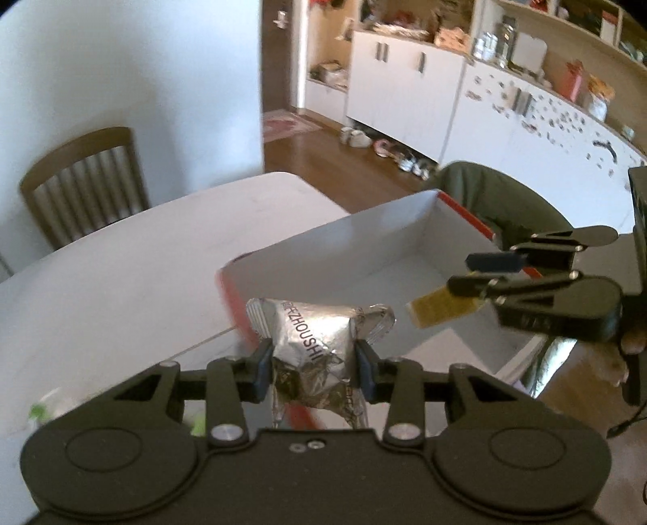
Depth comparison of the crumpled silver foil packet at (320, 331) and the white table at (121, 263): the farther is the white table.
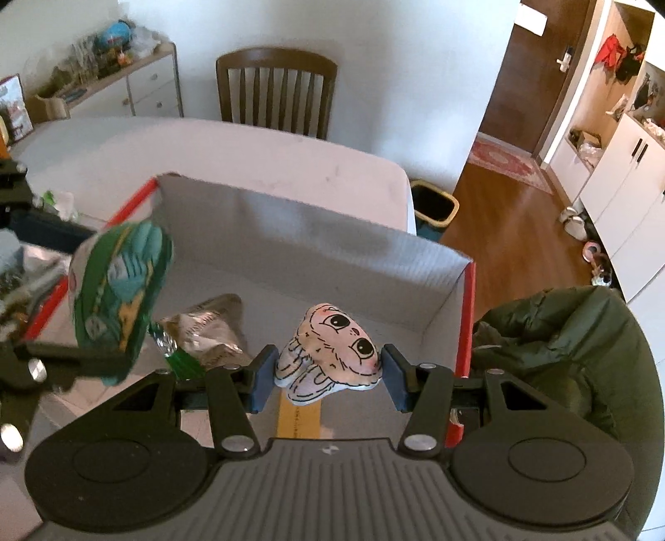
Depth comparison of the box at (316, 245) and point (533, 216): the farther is point (533, 216).
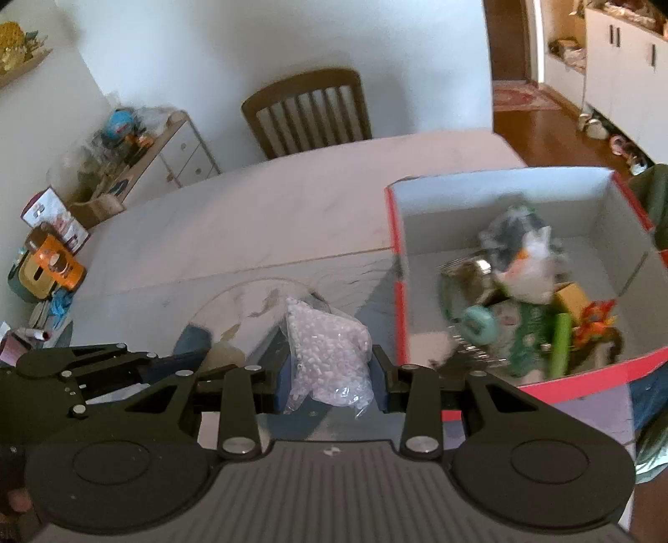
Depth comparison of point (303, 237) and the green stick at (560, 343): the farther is point (303, 237).
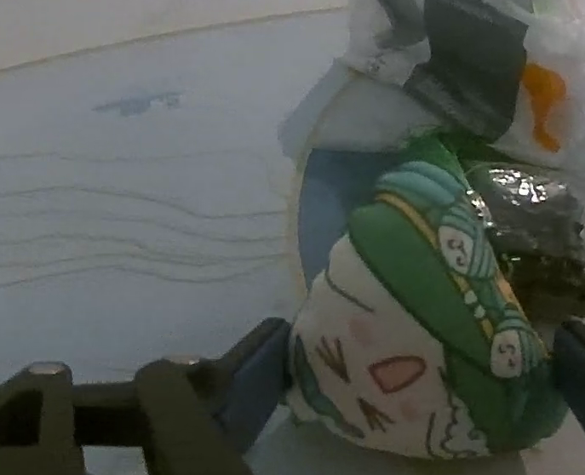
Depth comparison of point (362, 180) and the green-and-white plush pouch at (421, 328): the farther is point (362, 180).
